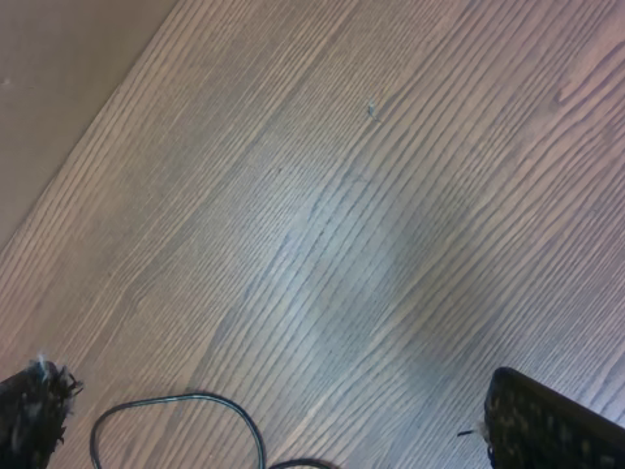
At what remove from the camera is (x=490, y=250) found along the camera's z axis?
15.35 inches

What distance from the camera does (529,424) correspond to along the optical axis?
3.23 inches

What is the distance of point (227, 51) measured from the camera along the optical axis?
1.445ft

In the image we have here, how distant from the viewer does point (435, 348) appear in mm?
389

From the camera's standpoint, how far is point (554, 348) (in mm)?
376

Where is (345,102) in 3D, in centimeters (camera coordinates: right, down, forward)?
(3.2, -13.0, 41.9)

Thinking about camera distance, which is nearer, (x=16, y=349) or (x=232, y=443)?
(x=232, y=443)

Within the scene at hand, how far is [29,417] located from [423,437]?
0.37m

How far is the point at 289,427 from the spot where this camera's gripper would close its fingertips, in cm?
34.0

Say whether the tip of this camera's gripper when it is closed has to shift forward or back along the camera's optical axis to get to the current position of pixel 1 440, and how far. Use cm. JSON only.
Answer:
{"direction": "back", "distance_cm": 2.3}

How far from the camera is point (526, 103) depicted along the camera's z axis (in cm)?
39.6

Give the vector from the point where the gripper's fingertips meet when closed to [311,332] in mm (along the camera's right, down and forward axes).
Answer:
(6, 59, 310)

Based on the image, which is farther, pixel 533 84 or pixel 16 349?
pixel 16 349

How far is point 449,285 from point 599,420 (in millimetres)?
330

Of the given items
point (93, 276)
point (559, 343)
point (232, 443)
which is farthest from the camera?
point (93, 276)

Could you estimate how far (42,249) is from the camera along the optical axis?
0.45 metres

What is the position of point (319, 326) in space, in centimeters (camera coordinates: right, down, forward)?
(0.6, 8.7, 40.4)

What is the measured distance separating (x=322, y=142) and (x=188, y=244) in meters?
0.17

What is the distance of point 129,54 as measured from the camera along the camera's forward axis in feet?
1.46

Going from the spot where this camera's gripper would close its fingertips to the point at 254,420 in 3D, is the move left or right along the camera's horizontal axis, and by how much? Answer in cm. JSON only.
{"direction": "left", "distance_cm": 4.9}

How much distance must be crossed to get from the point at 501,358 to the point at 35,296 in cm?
48.0

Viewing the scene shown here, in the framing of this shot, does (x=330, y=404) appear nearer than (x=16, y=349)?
Yes

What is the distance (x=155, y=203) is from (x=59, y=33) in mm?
179

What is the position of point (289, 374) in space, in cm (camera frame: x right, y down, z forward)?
(-2.2, 13.4, 40.4)

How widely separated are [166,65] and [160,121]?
63mm

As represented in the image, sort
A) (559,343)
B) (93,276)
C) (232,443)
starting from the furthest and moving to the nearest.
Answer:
1. (93,276)
2. (232,443)
3. (559,343)

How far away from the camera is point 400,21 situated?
418 mm
